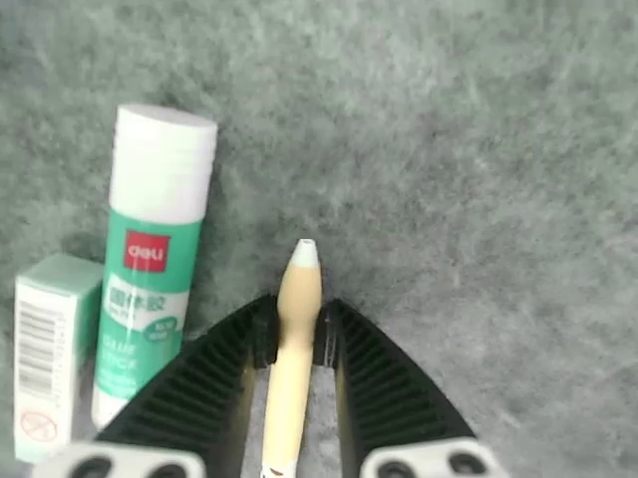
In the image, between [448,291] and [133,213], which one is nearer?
[133,213]

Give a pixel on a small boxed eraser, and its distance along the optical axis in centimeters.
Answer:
(45, 349), 10.8 centimeters

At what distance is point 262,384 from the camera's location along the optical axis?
0.130 metres

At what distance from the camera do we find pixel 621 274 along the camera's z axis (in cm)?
11.5

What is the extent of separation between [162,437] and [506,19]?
0.354 ft

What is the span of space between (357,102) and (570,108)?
4.9 centimetres

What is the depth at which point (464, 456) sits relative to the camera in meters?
0.075

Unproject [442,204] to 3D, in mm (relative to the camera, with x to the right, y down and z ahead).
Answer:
(28, -9, 110)

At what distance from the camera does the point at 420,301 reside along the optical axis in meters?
0.119

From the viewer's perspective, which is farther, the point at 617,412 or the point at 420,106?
the point at 617,412

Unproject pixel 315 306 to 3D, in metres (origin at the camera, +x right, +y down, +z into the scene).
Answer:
(-0.003, 0.017, 0.113)

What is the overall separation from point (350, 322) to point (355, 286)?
0.40 inches

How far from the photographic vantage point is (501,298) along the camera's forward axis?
118 mm

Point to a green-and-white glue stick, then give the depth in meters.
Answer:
(155, 249), 0.097 meters

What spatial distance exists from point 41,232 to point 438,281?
0.337 feet

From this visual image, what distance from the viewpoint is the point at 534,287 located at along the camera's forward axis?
0.117m

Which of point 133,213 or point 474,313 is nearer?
point 133,213

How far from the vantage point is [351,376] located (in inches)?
3.80

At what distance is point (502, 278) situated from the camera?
0.382 feet
